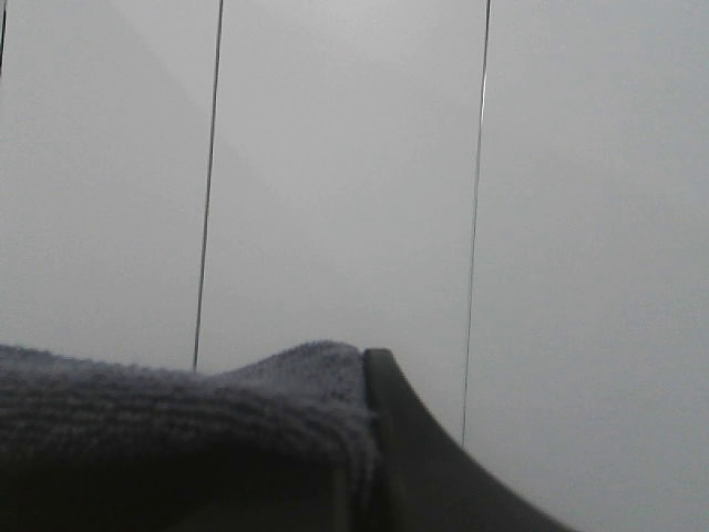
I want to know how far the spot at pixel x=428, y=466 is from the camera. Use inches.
2.9
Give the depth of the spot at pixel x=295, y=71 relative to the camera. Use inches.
28.4
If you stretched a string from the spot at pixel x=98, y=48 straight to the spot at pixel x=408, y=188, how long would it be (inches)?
17.5
